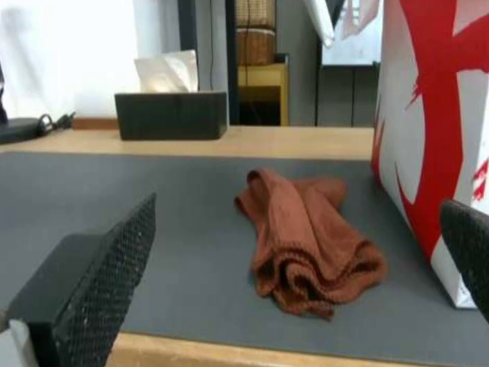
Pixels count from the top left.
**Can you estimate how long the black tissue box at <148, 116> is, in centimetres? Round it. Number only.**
24

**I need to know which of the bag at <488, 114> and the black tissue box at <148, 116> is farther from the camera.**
black tissue box

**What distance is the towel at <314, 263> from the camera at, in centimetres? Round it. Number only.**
27

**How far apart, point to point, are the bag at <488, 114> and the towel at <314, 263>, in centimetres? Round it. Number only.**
14

